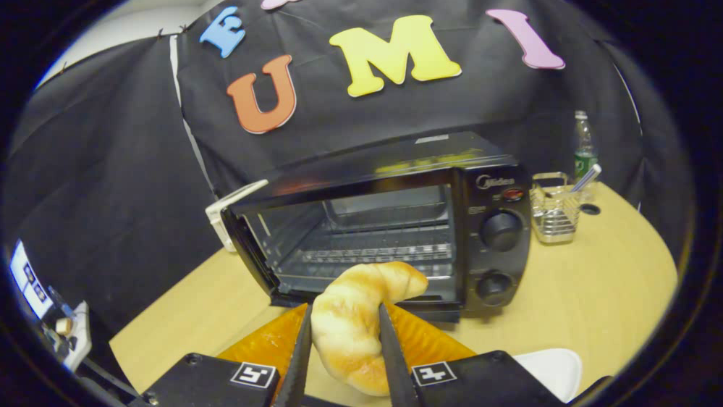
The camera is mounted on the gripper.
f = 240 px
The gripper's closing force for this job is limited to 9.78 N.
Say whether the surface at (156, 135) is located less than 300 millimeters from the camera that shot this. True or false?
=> False
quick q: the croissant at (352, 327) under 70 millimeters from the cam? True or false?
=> False
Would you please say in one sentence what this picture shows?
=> The picture shows a gripper holding a croissant in front of a black toaster oven on a table.
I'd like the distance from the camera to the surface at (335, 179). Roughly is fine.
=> 230 millimeters
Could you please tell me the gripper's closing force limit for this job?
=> 9.78 N
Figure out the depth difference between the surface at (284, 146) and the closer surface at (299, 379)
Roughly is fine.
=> 713 millimeters
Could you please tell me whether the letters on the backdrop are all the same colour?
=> No, they differ in colour.
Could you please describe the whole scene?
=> A gripper with orange fingers holds a croissant in front of a black toaster oven on a light wooden table. A wire basket and a clear bottle stand to the right of the oven, and part of a white dish is visible near the bottom. Behind it all, colourful cut-out letters are fixed to a black cloth backdrop.
